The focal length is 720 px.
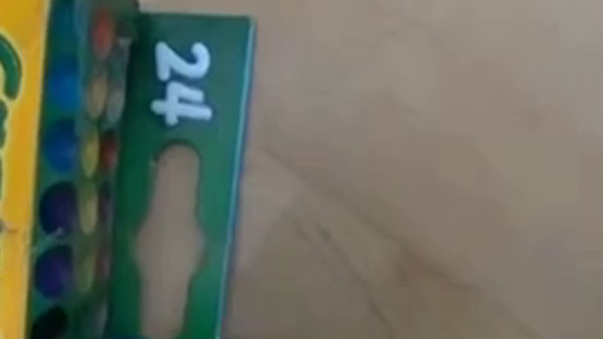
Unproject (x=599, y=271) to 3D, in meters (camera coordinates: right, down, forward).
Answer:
(0.040, 0.014, 0.104)

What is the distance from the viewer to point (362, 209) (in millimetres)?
107

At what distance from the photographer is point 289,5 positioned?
0.11 m

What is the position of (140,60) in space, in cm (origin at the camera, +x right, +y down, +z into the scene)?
(-2.4, -1.6, 10.7)

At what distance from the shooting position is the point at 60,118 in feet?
0.28

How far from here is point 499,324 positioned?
0.10 meters

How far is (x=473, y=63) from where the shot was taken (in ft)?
0.35

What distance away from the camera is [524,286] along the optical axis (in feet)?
0.34

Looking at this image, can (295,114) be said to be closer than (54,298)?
No

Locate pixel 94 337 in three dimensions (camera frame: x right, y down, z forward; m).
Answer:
(-0.030, 0.024, 0.100)

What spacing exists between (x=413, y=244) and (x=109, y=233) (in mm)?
44

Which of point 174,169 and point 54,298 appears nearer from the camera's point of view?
point 54,298

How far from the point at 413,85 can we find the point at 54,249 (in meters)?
0.06

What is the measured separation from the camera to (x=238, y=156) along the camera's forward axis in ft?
0.35

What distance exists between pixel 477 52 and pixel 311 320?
44mm

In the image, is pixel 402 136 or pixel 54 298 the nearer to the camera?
pixel 54 298

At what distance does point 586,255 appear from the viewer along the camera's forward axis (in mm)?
104

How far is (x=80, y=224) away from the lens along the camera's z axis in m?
0.09

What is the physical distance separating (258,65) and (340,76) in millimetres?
12

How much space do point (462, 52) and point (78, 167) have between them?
5.5 centimetres
